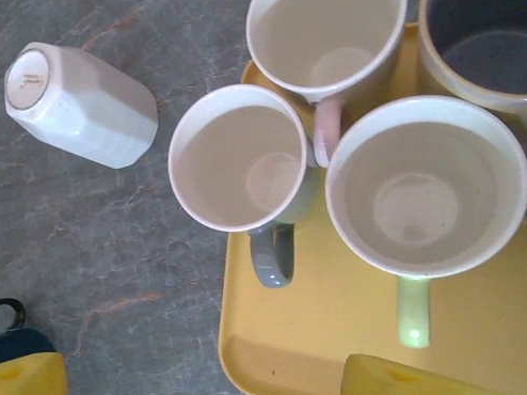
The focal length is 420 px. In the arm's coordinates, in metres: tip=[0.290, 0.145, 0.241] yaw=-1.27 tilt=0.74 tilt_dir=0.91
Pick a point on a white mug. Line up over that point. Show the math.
White mug: pixel (82, 105)
Where the gripper would land: (352, 304)
Offset right in the picture ≈ -0.166 m
Offset up in the picture ≈ 0.141 m
Picture right, in the arm's axes = (cos(yaw), sin(yaw)) = (cos(-1.27), sin(-1.27)) = (0.296, -0.955)
Picture up, in the arm's axes = (-sin(yaw), cos(yaw)) = (0.955, 0.296)
Move = offset right × picture right + offset up × picture up = -0.166 × (0.296, -0.955) + 0.141 × (0.955, 0.296) = (0.086, 0.200) m
Goal = tip + move = (0.290, 0.145) + (0.086, 0.200) = (0.376, 0.345) m
Distance to move = √(0.086² + 0.200²) = 0.218 m
Lined up to begin with (within 0.02 m)? 0.218 ≥ 0.02, so no
